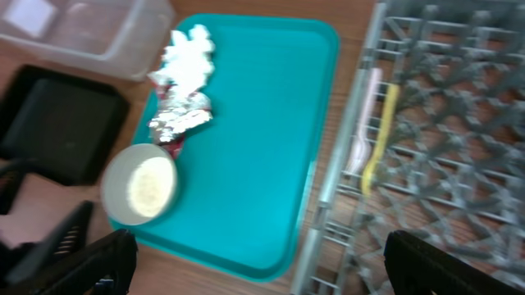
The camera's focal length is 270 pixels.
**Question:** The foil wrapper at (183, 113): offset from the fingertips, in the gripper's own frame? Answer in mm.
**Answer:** 125 millimetres left; 57 millimetres down; 336 millimetres forward

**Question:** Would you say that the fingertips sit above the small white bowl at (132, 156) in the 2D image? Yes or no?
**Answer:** no

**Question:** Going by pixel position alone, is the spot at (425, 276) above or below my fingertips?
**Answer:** below

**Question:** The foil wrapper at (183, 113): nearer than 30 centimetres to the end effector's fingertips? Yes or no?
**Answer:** no

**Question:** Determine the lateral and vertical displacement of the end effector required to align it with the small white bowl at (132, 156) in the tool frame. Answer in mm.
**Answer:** 205 millimetres left; 119 millimetres down

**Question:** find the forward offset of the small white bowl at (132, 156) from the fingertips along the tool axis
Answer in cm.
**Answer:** 30.4 centimetres

